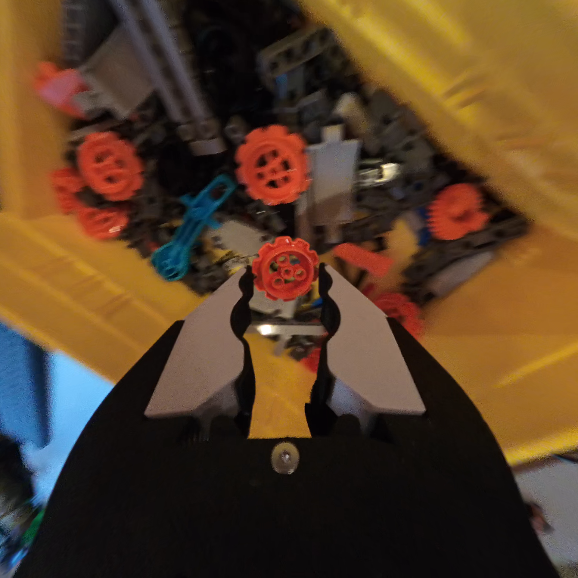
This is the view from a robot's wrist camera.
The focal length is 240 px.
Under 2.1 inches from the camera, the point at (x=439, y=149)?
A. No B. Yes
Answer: A
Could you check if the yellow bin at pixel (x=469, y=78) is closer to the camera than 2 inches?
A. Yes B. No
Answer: B
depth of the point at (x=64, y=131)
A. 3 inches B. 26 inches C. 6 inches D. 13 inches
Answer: C
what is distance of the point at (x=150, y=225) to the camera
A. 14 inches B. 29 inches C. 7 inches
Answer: C
